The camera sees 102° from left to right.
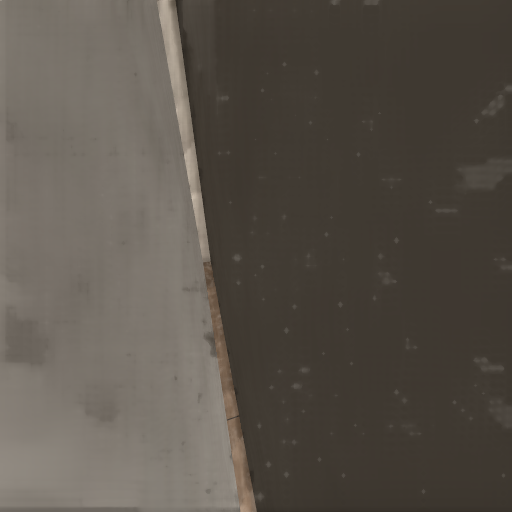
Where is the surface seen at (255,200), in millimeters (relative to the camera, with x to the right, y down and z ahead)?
(0, -50, 187)

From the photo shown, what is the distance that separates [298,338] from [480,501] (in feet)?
0.310

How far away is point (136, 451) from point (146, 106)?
0.227 m

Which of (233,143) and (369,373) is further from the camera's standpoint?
(233,143)

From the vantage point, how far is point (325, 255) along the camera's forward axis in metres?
0.092

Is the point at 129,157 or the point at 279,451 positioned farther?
the point at 279,451

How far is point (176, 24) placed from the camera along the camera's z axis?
96.8cm

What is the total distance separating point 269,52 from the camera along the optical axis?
0.114 metres

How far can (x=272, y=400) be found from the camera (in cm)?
25.2

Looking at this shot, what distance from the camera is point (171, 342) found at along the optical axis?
127 millimetres

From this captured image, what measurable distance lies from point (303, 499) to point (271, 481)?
25.8 centimetres

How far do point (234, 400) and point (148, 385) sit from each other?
158.6cm

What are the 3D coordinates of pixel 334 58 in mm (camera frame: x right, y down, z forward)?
(26, -66, 69)

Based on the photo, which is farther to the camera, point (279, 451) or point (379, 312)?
point (279, 451)

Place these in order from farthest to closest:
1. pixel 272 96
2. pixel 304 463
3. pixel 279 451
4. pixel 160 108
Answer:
pixel 160 108 → pixel 279 451 → pixel 304 463 → pixel 272 96

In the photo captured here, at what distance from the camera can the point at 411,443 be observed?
2.49 inches

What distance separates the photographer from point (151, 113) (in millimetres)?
200

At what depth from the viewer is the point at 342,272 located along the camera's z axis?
0.271 ft

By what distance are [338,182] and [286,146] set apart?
0.050 metres

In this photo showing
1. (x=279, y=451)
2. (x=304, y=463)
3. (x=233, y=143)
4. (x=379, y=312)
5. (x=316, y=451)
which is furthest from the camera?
(x=279, y=451)

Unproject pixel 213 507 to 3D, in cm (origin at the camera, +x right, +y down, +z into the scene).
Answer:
(-3.9, 22.9, 18.8)

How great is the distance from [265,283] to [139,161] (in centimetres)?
13.7

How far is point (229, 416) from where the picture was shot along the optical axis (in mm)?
1311
